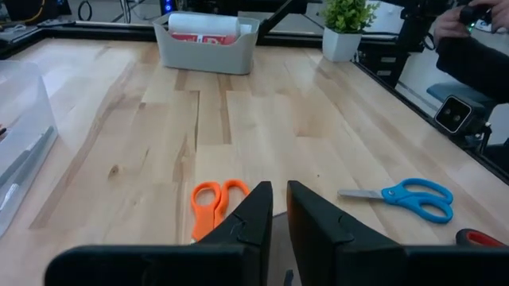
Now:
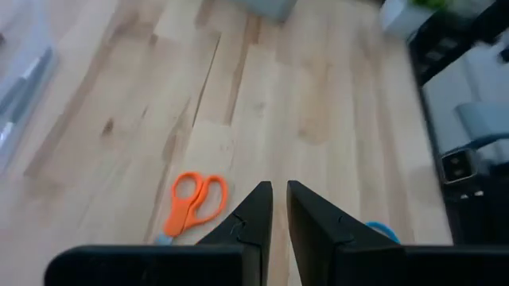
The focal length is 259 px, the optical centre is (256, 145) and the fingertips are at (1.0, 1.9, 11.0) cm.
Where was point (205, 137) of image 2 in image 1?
[210, 156]
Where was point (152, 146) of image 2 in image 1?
[161, 175]
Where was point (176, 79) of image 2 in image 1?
[170, 125]
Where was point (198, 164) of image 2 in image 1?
[210, 177]
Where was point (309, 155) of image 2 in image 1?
[315, 148]
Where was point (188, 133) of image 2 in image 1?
[193, 156]
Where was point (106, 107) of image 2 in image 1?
[110, 157]
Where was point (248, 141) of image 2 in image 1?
[252, 150]
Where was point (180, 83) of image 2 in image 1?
[174, 126]
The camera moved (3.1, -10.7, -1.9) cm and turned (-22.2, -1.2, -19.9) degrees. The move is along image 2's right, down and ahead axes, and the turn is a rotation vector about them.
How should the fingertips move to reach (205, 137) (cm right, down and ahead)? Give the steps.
Same point in image 1: (210, 156)
Lens distortion: small
Without the rotation = (210, 156) rotated by (22.2, 1.2, 19.9) degrees = (230, 37)
Disparity in y = 37 - 137 = -100 px
Pixels from centre = 37 - 145 = -108 px
Depth = (focal length * move down - pixels from centre * move ahead) / disparity = (259 * (-10.7) - (-108) * (-1.9)) / (-100) = (-2771.3 - 205.2) / (-100) = -2976.5 / (-100) = 29.8 cm
Right of the camera = (x - centre x) * depth / focal length = (205 - 256) * 29.8 / 259 = -5.9 cm
Down from the camera = (y - centre y) * depth / focal length = (137 - 145) * 29.8 / 259 = -0.9 cm
From the fingertips = (right, down, depth) - fingertips = (-5.9, -0.9, 29.8) - (1.0, 1.9, 11.0) = (-6.9, -2.8, 18.8) cm
Between the fingers? no
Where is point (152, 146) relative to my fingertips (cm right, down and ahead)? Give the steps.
Same point in image 1: (161, 175)
Lens distortion: small
Without the rotation = (161, 175) rotated by (22.2, 1.2, 19.9) degrees = (175, 39)
Disparity in y = 39 - 146 = -107 px
Pixels from centre = 39 - 145 = -106 px
Depth = (focal length * move down - pixels from centre * move ahead) / disparity = (259 * (-10.7) - (-106) * (-1.9)) / (-107) = (-2771.3 - 201.4) / (-107) = -2972.7 / (-107) = 27.8 cm
Right of the camera = (x - centre x) * depth / focal length = (152 - 256) * 27.8 / 259 = -11.2 cm
Down from the camera = (y - centre y) * depth / focal length = (146 - 145) * 27.8 / 259 = 0.1 cm
From the fingertips = (right, down, depth) - fingertips = (-11.2, 0.1, 27.8) - (1.0, 1.9, 11.0) = (-12.2, -1.8, 16.8) cm
Between the fingers? no
